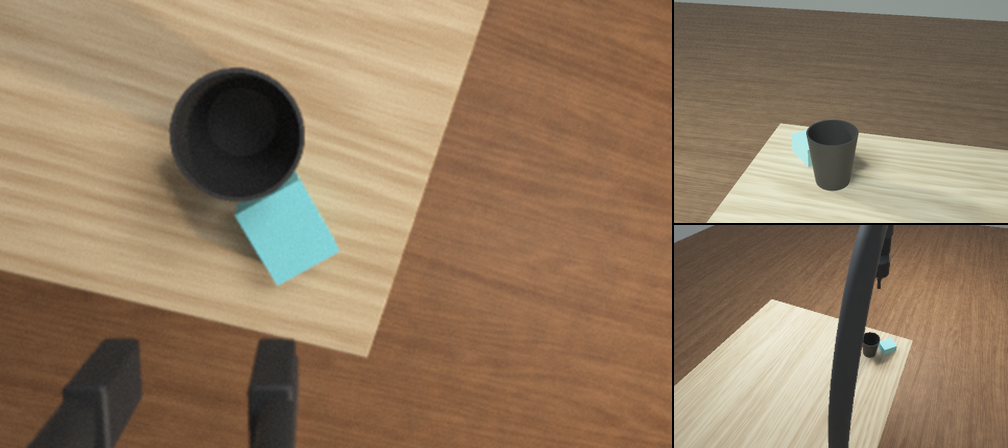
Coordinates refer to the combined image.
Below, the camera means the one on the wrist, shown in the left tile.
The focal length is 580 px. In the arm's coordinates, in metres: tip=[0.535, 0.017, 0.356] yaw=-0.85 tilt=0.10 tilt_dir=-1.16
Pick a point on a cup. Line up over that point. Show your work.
Cup: at (236, 133)
Where the gripper would land: (245, 136)
Error right in the image: about -0.007 m
Error up in the image: about 0.001 m
Image right, in the arm's axes = (cos(yaw), sin(yaw)) = (cos(-0.85), sin(-0.85)) = (0.660, -0.751)
Image up, in the arm's axes = (-sin(yaw), cos(yaw)) = (0.751, 0.660)
Move = error right * image right + error up * image up = -0.007 * (0.660, -0.751) + 0.001 * (0.751, 0.660) = (-0.004, 0.006) m
Goal = tip + move = (0.535, 0.017) + (-0.004, 0.006) = (0.531, 0.023) m
Distance to move = sqrt((-0.004)^2 + 0.006^2) = 0.007 m
Lined up already (within 0.02 m)? 0.007 < 0.02, so yes
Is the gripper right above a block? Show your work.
Block: at (286, 230)
Where the gripper would land: (245, 136)
Error right in the image: about 0.030 m
Error up in the image: about -0.070 m
Image right, in the arm's axes = (cos(yaw), sin(yaw)) = (cos(-0.85), sin(-0.85)) = (0.660, -0.751)
Image up, in the arm's axes = (-sin(yaw), cos(yaw)) = (0.751, 0.660)
Move = error right * image right + error up * image up = 0.030 * (0.660, -0.751) + (-0.070) * (0.751, 0.660) = (-0.033, -0.069) m
Goal = tip + move = (0.535, 0.017) + (-0.033, -0.069) = (0.502, -0.052) m
Distance to move = sqrt((-0.033)^2 + (-0.069)^2) = 0.076 m
Lined up (within 0.02 m)? 0.076 >= 0.02, so no
